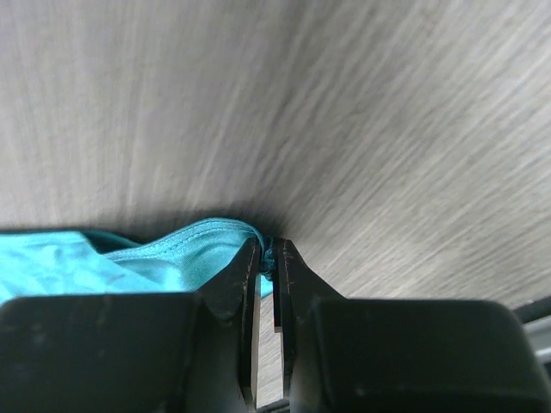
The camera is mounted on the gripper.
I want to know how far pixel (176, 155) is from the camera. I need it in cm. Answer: 13.3 cm.
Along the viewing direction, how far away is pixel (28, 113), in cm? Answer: 13.3 cm.
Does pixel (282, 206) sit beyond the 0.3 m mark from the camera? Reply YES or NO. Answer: NO.
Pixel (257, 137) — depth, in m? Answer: 0.118 m.
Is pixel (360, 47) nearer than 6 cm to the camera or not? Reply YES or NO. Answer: NO.
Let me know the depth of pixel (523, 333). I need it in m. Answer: 0.032 m.
